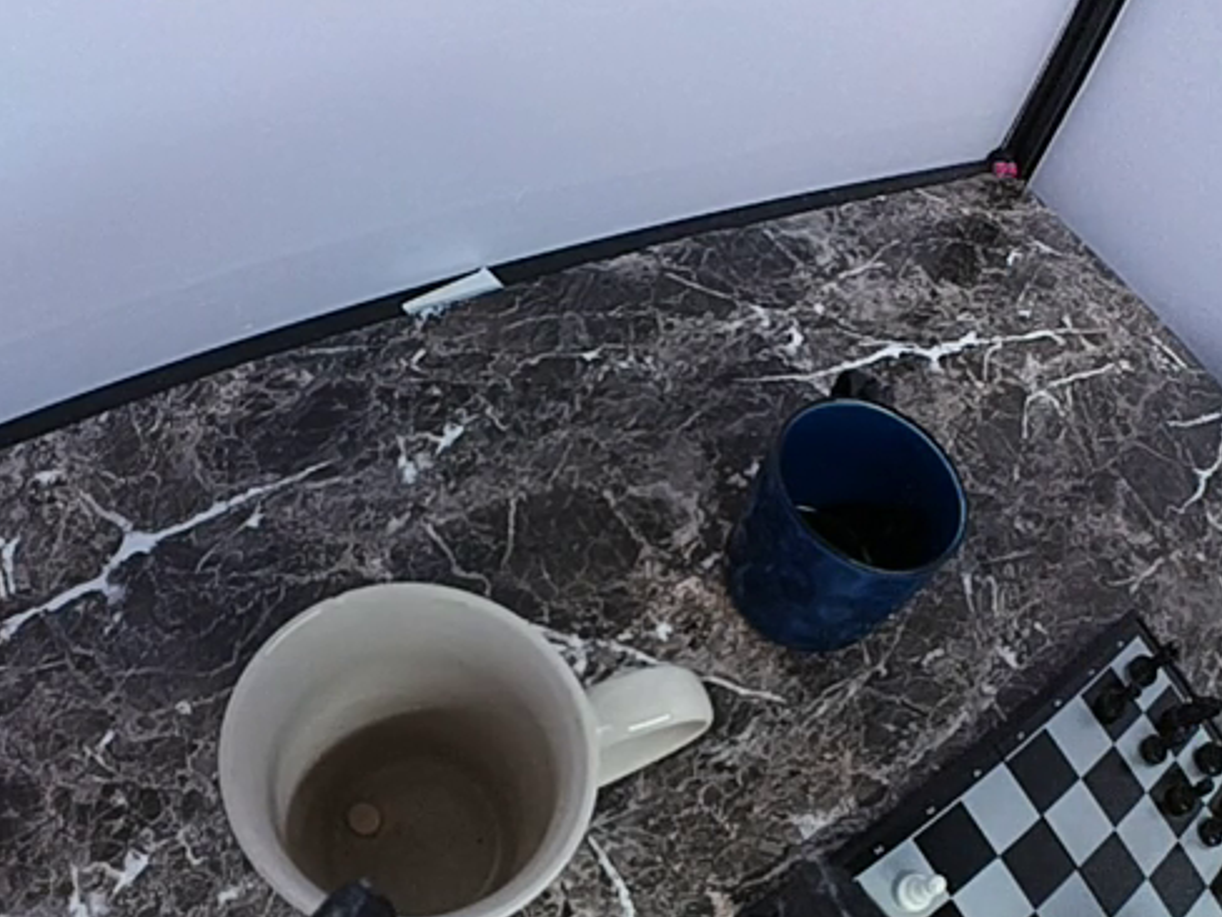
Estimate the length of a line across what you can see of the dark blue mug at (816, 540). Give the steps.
Real span ≈ 11.4 cm
Opposite edges: (744, 613), (925, 433)
Apparent span = √((925 − 744)² + (613 − 433)²) = 255 px
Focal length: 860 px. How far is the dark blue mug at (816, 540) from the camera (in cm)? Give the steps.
Distance = focal length × real span ÷ apparent span = 860 × 11.4 ÷ 255 = 38.4 cm
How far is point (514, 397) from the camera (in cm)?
44.5
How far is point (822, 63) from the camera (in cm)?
52.5
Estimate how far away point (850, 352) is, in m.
0.507
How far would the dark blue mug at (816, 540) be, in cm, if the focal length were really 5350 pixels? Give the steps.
Distance = focal length × real span ÷ apparent span = 5350 × 11.4 ÷ 255 = 239.2 cm
